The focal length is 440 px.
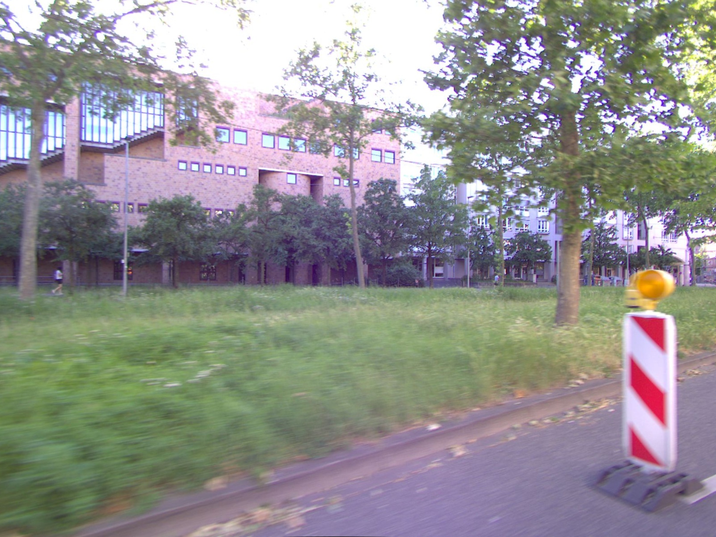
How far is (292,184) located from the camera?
4842cm

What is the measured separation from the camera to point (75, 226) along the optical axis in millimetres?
24959

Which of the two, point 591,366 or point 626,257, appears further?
point 626,257

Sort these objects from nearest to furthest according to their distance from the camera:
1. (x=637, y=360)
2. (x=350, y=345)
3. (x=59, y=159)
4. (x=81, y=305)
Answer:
(x=637, y=360) → (x=350, y=345) → (x=81, y=305) → (x=59, y=159)

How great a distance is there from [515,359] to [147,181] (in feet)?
144

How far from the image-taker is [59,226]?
72.1 feet

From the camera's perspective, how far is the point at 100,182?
4017cm

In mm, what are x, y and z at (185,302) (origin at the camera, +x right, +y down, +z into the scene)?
(-5059, 951, 12629)

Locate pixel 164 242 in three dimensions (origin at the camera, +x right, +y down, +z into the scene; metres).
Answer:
(-11.55, -1.49, 25.79)

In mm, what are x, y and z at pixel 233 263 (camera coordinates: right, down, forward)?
(-13974, -533, 48812)

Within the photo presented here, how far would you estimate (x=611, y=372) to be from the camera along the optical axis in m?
6.01

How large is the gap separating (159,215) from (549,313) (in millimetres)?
24397

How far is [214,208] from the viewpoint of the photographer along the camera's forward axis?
44.9m

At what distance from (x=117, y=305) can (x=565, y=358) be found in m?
11.8

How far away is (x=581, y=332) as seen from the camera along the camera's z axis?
713 cm

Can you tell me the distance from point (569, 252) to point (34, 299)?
12973 mm

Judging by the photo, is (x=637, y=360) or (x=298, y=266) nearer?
(x=637, y=360)

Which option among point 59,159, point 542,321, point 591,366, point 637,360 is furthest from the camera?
point 59,159

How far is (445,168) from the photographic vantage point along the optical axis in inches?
299

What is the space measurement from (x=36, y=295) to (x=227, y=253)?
2999 centimetres

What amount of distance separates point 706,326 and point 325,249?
27862 mm

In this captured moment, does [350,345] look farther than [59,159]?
No

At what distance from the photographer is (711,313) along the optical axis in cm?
1074
